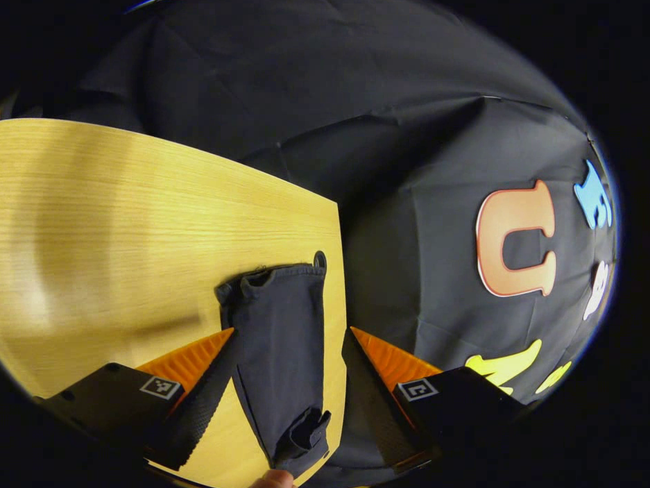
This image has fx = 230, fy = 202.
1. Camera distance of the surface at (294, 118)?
Around 0.486 metres
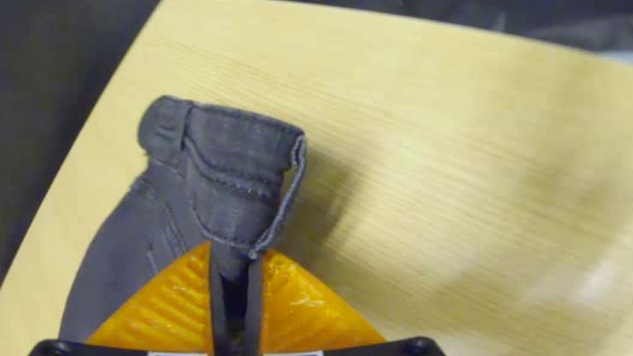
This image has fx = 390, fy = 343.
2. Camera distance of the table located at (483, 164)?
Around 0.158 metres
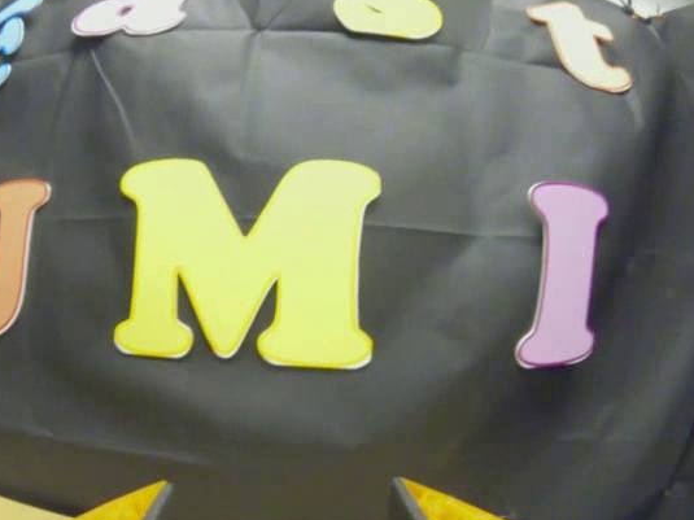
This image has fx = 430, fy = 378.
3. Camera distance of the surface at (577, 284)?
Around 0.589 metres
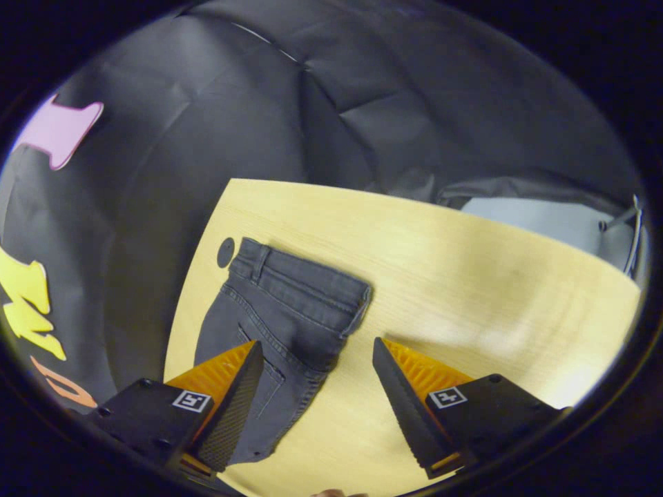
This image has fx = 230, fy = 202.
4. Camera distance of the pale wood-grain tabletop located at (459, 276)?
Around 0.134 metres
